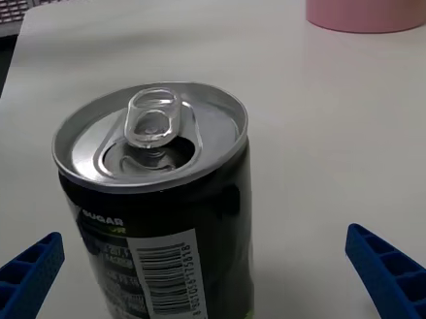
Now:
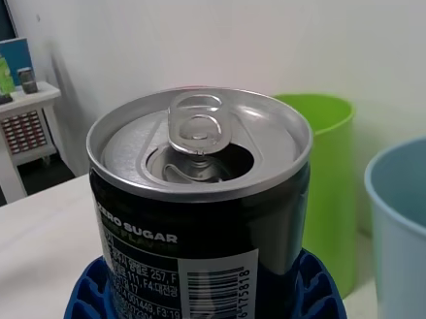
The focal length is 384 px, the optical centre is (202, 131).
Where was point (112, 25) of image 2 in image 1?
out of view
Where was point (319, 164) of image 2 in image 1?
out of view
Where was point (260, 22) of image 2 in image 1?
out of view
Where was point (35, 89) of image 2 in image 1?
out of view
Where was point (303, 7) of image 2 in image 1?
out of view
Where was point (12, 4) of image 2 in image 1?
out of view
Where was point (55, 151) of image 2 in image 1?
hidden
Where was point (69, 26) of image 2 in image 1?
out of view
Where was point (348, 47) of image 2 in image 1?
out of view
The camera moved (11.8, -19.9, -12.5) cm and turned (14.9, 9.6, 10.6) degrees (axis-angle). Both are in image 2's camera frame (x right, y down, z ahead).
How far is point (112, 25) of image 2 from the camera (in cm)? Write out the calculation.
Match in image 1: out of view, so can't triangulate
Depth ≈ 120.2 cm
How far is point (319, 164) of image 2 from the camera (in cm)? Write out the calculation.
Match in image 1: out of view, so can't triangulate
Depth ≈ 38.0 cm
